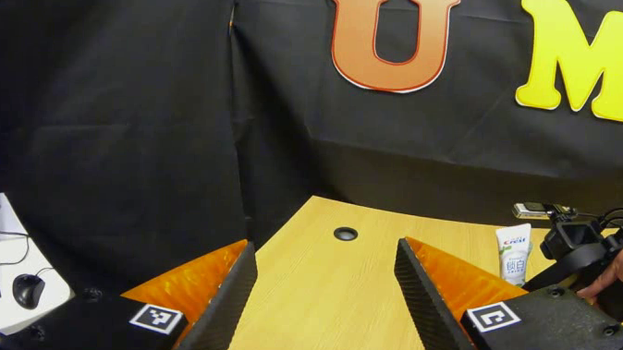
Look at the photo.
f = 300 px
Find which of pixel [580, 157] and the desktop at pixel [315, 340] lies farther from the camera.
pixel [580, 157]
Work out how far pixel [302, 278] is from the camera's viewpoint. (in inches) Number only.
18.4
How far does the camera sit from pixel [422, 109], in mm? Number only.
590
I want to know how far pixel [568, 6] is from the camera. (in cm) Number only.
34.9
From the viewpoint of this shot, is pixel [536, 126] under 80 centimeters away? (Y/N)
Y
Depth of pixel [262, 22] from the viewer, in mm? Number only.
618
